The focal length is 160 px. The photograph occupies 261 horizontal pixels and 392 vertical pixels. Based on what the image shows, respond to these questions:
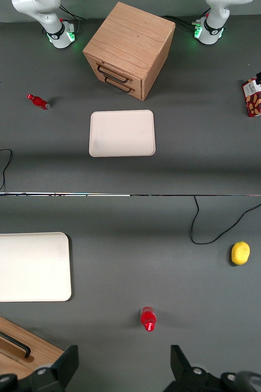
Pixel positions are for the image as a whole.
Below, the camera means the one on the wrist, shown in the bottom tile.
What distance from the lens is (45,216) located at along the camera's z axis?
60.0cm

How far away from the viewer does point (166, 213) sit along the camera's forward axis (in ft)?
1.909

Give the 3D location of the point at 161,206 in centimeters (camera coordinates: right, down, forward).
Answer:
(10.8, -32.6, 58.0)

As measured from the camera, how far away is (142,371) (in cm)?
65.7

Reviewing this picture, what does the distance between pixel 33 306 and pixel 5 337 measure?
0.156 metres

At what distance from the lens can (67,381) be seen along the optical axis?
0.387ft

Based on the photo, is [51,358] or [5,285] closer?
[51,358]

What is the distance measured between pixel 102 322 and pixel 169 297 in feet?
0.938

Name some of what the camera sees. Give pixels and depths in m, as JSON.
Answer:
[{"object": "red bottle", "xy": [147, 318], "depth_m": 0.474}]

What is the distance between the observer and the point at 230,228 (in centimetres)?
57.9

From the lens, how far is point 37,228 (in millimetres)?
607

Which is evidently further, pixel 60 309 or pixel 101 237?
pixel 60 309

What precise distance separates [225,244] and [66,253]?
0.613 meters

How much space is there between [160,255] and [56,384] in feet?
1.855

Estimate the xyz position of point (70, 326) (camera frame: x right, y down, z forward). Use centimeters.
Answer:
(-25.6, 13.4, 64.7)

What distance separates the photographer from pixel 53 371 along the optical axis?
106 mm

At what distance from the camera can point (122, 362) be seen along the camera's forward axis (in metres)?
0.656
